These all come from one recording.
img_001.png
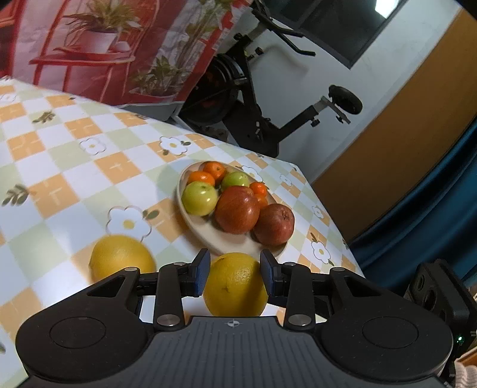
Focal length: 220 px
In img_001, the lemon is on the left.
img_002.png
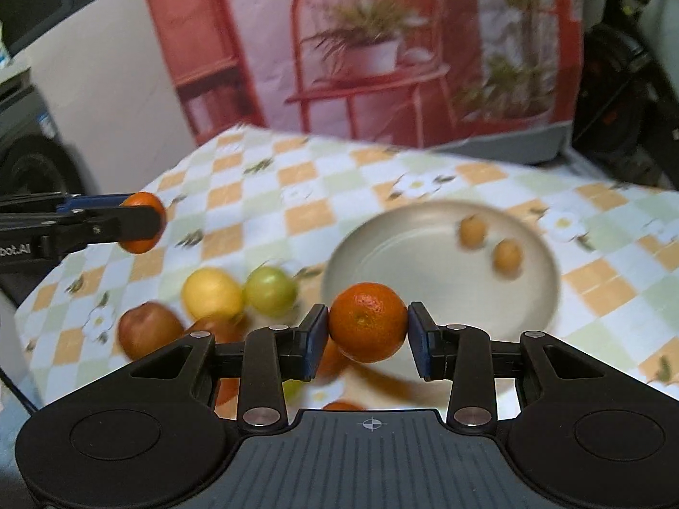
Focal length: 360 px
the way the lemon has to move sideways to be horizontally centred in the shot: right.
